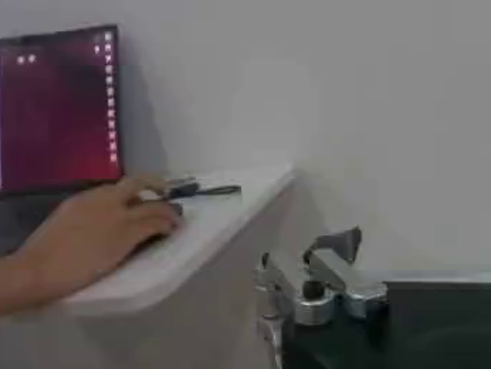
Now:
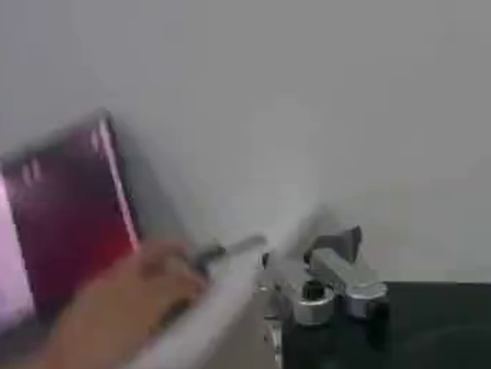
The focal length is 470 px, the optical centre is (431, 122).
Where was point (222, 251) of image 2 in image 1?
[197, 188]
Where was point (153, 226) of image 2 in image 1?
[134, 146]
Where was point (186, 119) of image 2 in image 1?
[191, 57]
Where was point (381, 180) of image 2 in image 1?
[360, 164]
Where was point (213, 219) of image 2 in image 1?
[193, 155]
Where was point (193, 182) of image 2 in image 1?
[183, 116]
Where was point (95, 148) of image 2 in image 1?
[96, 59]
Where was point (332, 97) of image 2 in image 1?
[336, 76]
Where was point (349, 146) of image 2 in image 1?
[340, 126]
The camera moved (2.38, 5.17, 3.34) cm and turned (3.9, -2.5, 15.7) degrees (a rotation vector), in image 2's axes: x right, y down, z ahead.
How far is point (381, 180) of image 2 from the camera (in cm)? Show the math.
In image 1: (360, 164)
Lens distortion: small
Corrected for the turn = (360, 164) rotated by (-3.9, 2.5, -15.7) degrees = (398, 211)
Disparity in y = 211 - 180 = 31 px
Pixels from centre = 211 - 122 = 89 px
Depth = (focal length · move down - pixels from centre · move ahead) / disparity = (470 · 5.17 - 89 · 3.34) / 31 = (2429.9 - 297.26) / 31 = 2132.64 / 31 = 68.8 cm
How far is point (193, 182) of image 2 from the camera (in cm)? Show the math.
In image 1: (183, 116)
Lens distortion: small
Corrected for the turn = (183, 116) rotated by (-3.9, 2.5, -15.7) degrees = (219, 211)
Disparity in y = 211 - 182 = 29 px
Pixels from centre = 211 - 122 = 89 px
Depth = (focal length · move down - pixels from centre · move ahead) / disparity = (470 · 5.17 - 89 · 3.34) / 29 = (2429.9 - 297.26) / 29 = 2132.64 / 29 = 73.5 cm
